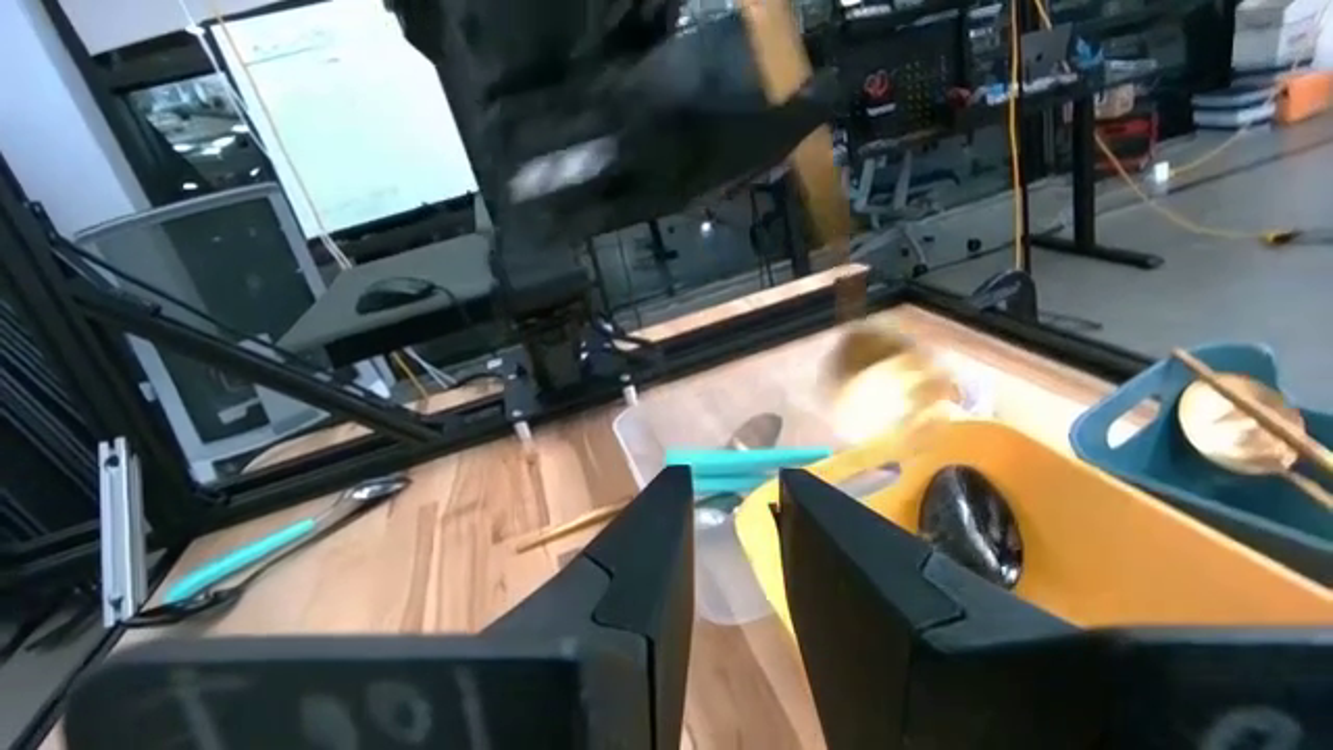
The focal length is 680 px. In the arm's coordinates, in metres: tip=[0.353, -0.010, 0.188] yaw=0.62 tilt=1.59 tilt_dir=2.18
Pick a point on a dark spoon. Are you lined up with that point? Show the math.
Dark spoon: pixel (969, 521)
Going straight down, the gripper lands: below the image
Offset right in the image ≈ 0.092 m
Offset up in the image ≈ 0.174 m
Image right, in the arm's axes = (cos(yaw), sin(yaw)) = (cos(0.62), sin(0.62)) = (0.814, 0.581)
Image up, in the arm's axes = (-sin(yaw), cos(yaw)) = (-0.581, 0.814)
Move = offset right * image right + offset up * image up = 0.092 * (0.814, 0.581) + 0.174 * (-0.581, 0.814) = (-0.026, 0.195) m
Target = tip + move = (0.353, -0.010) + (-0.026, 0.195) = (0.327, 0.185) m
Distance to move = sqrt((-0.026)^2 + 0.195^2) = 0.197 m
Lined up (within 0.02 m)? 0.197 >= 0.02, so no
